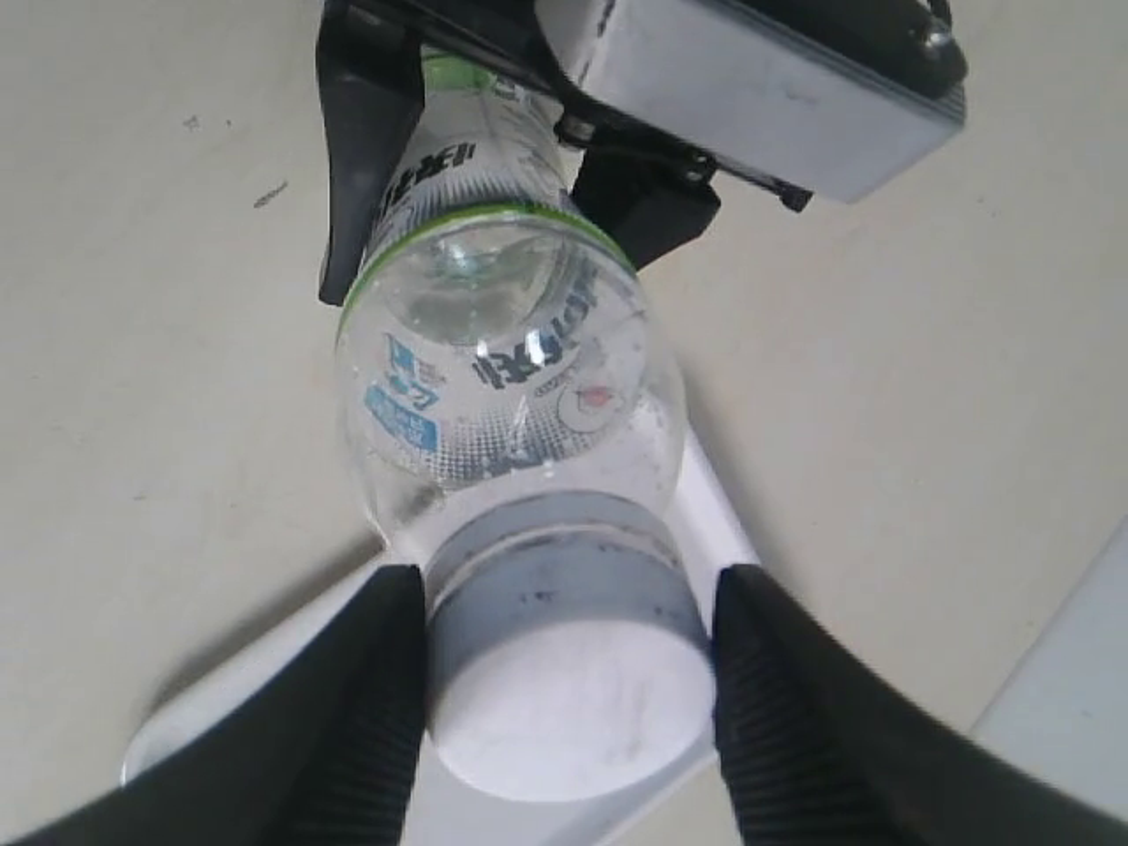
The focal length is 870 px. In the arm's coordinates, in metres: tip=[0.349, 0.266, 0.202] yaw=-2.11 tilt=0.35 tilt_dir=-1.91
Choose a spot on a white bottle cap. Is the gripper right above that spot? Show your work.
White bottle cap: pixel (568, 690)
Where the gripper would land: (353, 313)
Gap right in the picture ≈ -0.010 m (measured parallel to the ground, though from here the point appears right of the landing spot)
Gap up in the picture ≈ 0.008 m (measured parallel to the ground, though from here the point appears below the landing spot)
Picture right, in the arm's axes = (cos(yaw), sin(yaw)) = (cos(-2.11), sin(-2.11)) = (-0.513, -0.858)
Picture up, in the arm's axes = (-sin(yaw), cos(yaw)) = (0.858, -0.513)
Move = gap right × picture right + gap up × picture up = -0.010 × (-0.513, -0.858) + 0.008 × (0.858, -0.513) = (0.012, 0.004) m
New position = tip + move = (0.349, 0.266) + (0.012, 0.004) = (0.361, 0.270) m
Distance to move = √(0.012² + 0.004²) = 0.013 m
Lined up (within 0.02 m)? 0.013 < 0.02, so yes
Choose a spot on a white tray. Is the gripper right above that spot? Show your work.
White tray: pixel (198, 709)
Where the gripper would land: (353, 313)
Gap right in the picture ≈ -0.064 m
Gap up in the picture ≈ -0.148 m
Picture right, in the arm's axes = (cos(yaw), sin(yaw)) = (cos(-2.11), sin(-2.11)) = (-0.513, -0.858)
Picture up, in the arm's axes = (-sin(yaw), cos(yaw)) = (0.858, -0.513)
Move = gap right × picture right + gap up × picture up = -0.064 × (-0.513, -0.858) + (-0.148) × (0.858, -0.513) = (-0.094, 0.131) m
New position = tip + move = (0.349, 0.266) + (-0.094, 0.131) = (0.255, 0.397) m
Distance to move = √((-0.094)² + 0.131²) = 0.161 m
Lined up (within 0.02 m)? 0.161 ≥ 0.02, so no
